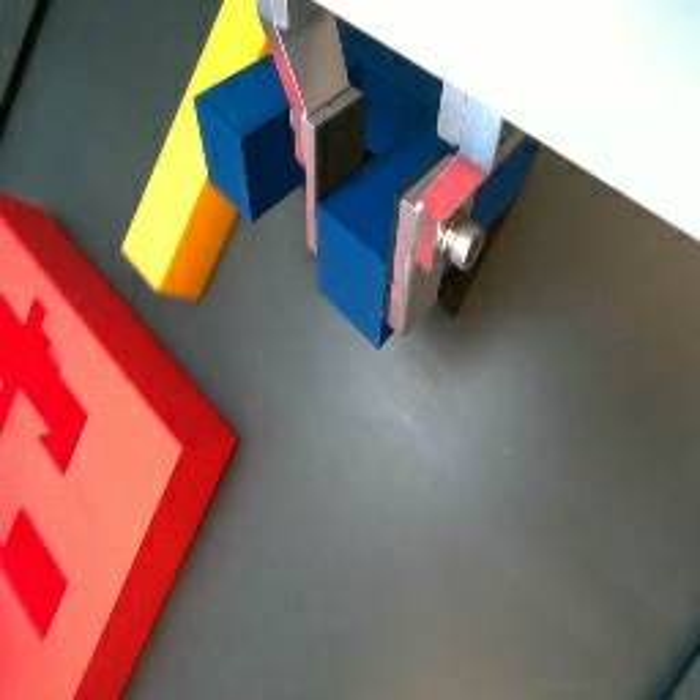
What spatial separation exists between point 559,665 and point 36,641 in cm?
29.1

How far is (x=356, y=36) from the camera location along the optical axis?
0.691 ft

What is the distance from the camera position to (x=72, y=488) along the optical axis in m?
0.248

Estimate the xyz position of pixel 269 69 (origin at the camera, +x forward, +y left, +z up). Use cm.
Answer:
(19.3, 3.3, 9.6)

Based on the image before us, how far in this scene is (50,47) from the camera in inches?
13.94

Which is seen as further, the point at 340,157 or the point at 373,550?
the point at 373,550

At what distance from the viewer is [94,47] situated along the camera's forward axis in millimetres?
335

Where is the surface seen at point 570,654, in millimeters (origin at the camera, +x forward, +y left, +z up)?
(201, -108, -108)

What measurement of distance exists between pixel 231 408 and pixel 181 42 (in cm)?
20.0

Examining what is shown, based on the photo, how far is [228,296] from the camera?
279 millimetres

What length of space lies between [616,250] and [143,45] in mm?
331

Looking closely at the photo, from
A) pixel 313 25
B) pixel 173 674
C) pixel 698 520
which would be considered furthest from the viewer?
pixel 173 674

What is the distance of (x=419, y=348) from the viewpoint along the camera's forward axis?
0.233m

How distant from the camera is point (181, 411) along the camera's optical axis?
248 millimetres

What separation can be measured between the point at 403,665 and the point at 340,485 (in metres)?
0.079

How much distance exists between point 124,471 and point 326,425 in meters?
0.113

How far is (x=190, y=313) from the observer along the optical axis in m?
0.290

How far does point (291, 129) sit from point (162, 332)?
16.3cm

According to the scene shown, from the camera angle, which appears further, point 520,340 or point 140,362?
point 140,362

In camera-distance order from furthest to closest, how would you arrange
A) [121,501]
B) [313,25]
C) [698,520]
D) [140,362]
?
[140,362] > [121,501] > [698,520] > [313,25]

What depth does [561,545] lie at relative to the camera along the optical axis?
0.671ft

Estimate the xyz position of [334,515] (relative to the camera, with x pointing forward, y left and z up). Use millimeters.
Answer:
(247, 4, -70)

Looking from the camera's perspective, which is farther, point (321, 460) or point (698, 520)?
point (321, 460)
